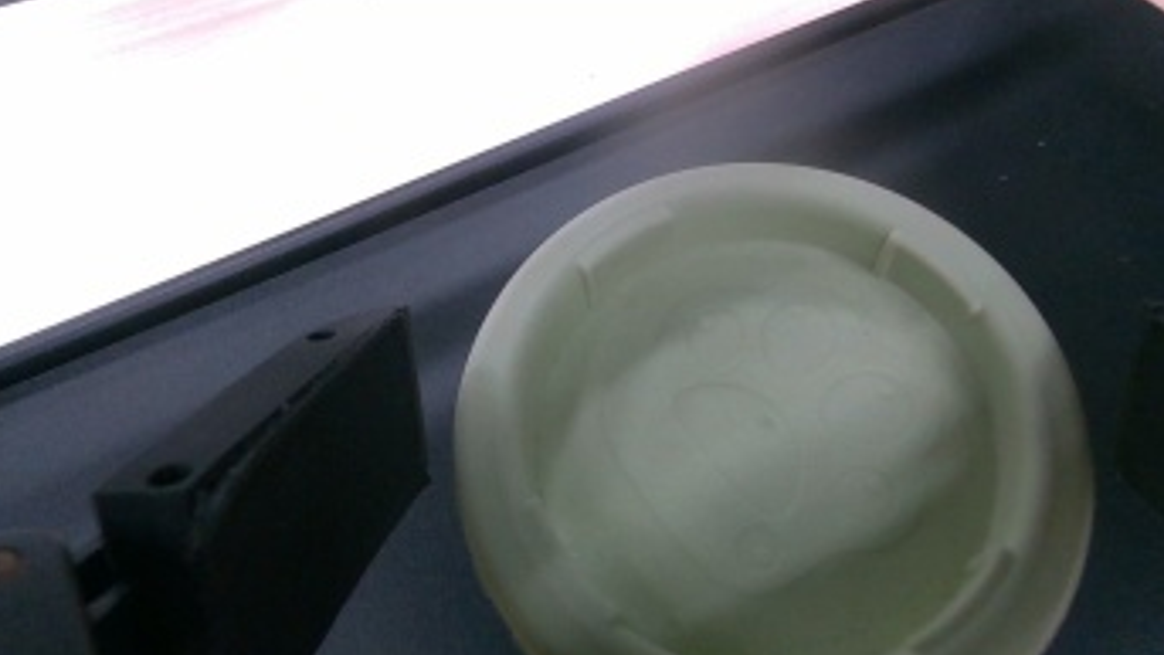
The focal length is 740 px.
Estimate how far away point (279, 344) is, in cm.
17.8
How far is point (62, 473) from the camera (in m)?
0.160
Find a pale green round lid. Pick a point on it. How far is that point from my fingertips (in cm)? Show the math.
Where the fingertips would meet: pixel (758, 331), depth: about 11.4 cm
Pale green round lid: pixel (772, 459), depth: about 9.8 cm
Ahead = object depth - fingertip depth = 9.8 - 11.4 = -1.6 cm
Right of the fingertips: about 0.0 cm
Down from the fingertips: about 1.6 cm
Total distance = sqrt(ahead^2 + right^2 + down^2) = sqrt((-1.6)^2 + 0.0^2 + 1.6^2) = 2.3 cm
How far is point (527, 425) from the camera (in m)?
0.093
